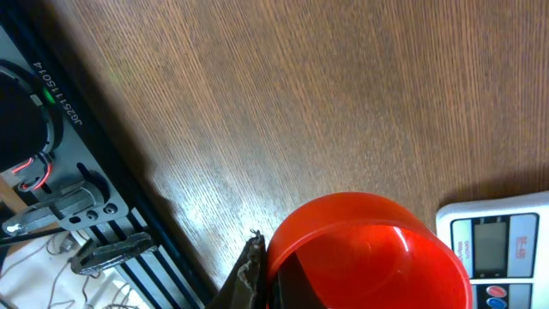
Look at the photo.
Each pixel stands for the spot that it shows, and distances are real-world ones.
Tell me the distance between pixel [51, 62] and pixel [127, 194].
103 millimeters.

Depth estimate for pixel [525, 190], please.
212 millimeters.

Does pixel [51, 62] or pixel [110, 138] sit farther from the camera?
Pixel [110, 138].

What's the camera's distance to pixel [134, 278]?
269 millimeters.

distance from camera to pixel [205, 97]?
202 millimeters.

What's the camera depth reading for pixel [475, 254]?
222 millimeters.

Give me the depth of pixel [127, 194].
214 millimeters.

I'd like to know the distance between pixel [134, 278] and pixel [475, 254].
305 millimeters.

